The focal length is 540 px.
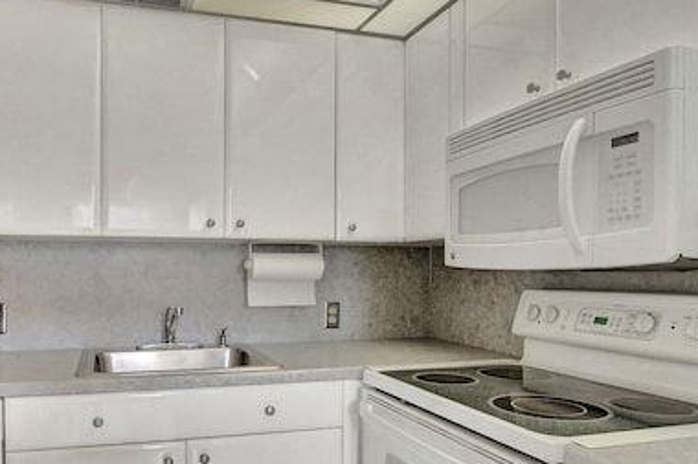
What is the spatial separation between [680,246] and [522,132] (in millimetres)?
498

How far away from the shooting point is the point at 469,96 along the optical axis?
6.07ft

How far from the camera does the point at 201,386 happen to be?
5.12 ft

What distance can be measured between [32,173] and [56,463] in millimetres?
913

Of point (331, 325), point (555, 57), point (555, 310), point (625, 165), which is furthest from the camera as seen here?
point (331, 325)

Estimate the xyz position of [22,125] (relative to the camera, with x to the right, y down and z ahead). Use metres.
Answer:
(-1.07, -0.35, 1.62)

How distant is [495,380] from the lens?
1.65m

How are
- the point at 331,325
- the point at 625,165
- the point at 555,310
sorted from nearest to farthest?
the point at 625,165 → the point at 555,310 → the point at 331,325

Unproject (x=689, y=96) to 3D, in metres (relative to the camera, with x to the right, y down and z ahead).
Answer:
(0.66, -0.26, 1.21)

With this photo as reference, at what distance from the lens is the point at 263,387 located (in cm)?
164

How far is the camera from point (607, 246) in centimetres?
131

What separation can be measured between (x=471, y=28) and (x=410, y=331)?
130 centimetres

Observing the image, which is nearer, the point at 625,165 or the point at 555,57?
the point at 625,165

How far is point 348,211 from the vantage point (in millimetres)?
2094

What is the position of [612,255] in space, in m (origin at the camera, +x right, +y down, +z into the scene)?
(0.56, 0.06, 1.30)

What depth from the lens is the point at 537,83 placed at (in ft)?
5.17

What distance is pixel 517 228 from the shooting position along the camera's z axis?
159 cm

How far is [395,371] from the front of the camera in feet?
5.64

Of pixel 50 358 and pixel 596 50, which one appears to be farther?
pixel 50 358

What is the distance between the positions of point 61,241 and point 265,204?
804 mm

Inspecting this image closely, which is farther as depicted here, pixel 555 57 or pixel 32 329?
pixel 32 329

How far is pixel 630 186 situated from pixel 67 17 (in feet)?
5.59

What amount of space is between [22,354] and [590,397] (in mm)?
1799
